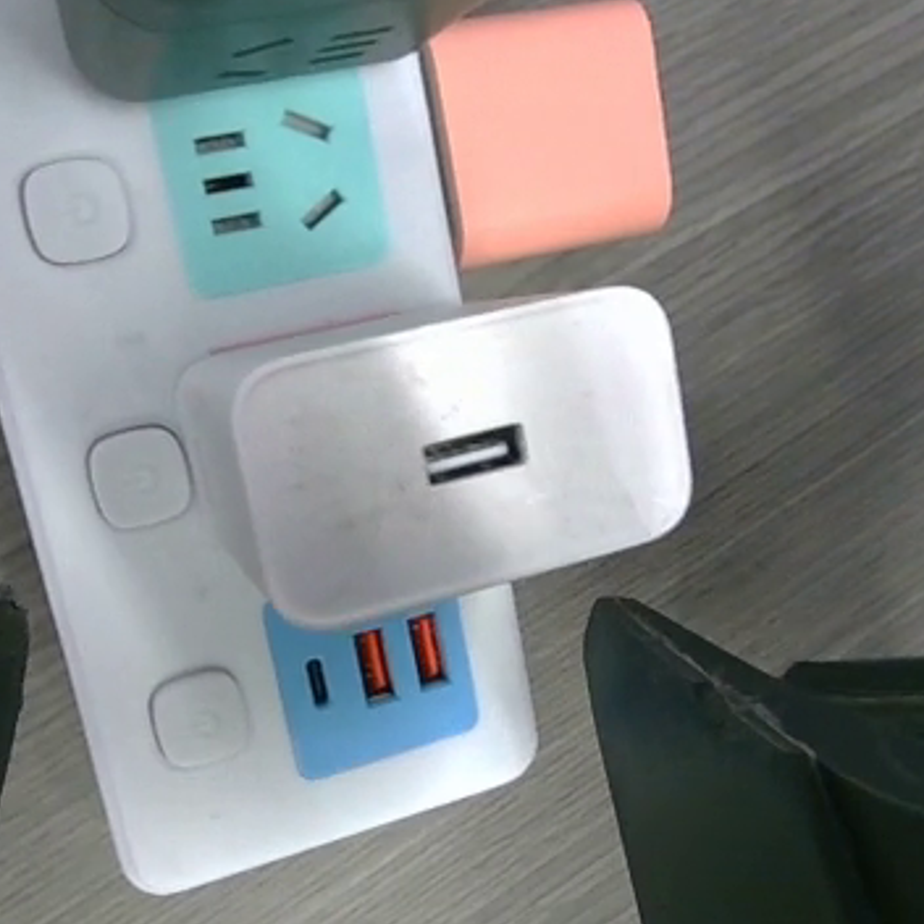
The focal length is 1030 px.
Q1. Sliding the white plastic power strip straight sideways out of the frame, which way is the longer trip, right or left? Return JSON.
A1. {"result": "right"}

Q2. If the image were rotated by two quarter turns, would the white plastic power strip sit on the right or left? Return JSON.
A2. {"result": "right"}

